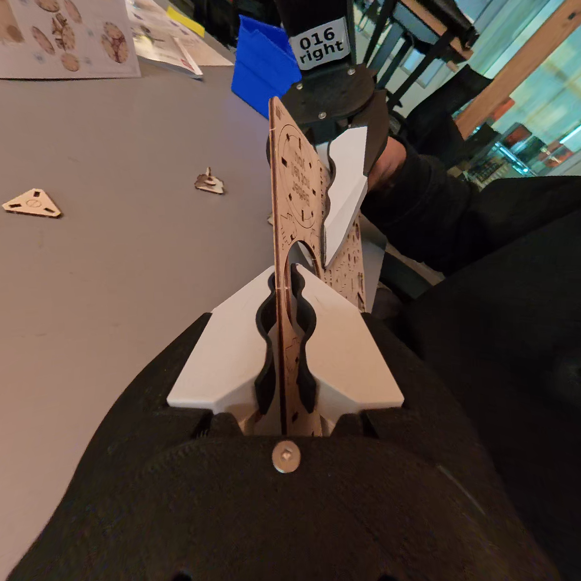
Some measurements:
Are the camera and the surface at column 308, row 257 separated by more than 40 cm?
No
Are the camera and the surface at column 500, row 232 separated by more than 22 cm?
Yes
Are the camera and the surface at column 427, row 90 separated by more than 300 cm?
Yes
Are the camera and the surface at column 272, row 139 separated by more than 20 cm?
No
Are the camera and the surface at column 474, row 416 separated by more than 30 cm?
No
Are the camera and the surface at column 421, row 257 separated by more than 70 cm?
No
